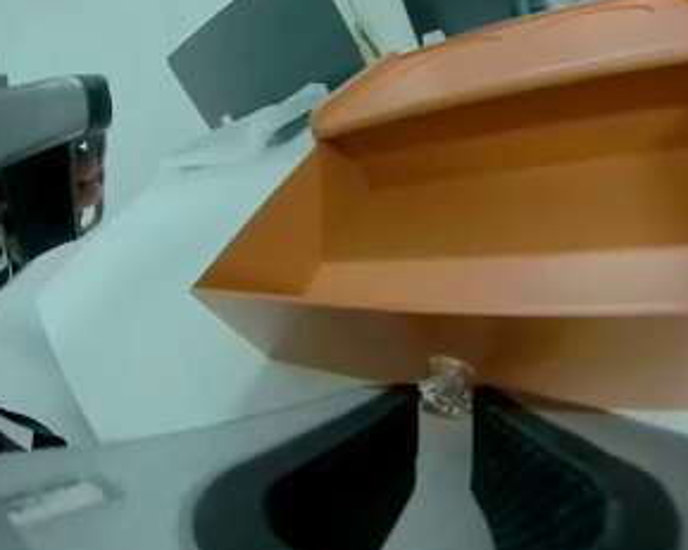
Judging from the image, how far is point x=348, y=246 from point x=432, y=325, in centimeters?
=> About 13.4 cm
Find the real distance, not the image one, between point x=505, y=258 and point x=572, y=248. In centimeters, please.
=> About 3.3 cm
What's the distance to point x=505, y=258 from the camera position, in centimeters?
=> About 16.5 cm
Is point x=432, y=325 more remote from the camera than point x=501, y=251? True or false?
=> False
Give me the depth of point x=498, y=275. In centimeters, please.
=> About 16.1 cm
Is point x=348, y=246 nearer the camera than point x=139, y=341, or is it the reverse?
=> Point x=348, y=246
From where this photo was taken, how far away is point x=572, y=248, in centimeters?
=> About 14.4 cm
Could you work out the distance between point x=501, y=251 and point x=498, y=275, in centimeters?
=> About 1.6 cm
